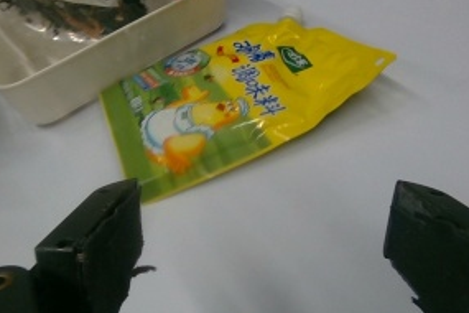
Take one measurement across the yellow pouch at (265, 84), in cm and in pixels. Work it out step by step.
Actual size ≈ 19.5 cm
Edge pixels: (118, 148), (360, 44)
Apparent size = √((360 − 118)² + (148 − 44)²) = 263 px
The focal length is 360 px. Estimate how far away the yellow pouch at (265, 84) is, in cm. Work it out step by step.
Distance from the camera = focal length × actual size / apparent size = 360 × 19.5 / 263 = 26.7 cm
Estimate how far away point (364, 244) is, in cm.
19.7
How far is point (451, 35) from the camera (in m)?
0.287
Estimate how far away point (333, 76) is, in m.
0.262
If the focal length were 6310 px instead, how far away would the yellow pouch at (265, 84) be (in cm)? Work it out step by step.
Distance from the camera = focal length × actual size / apparent size = 6310 × 19.5 / 263 = 467.9 cm
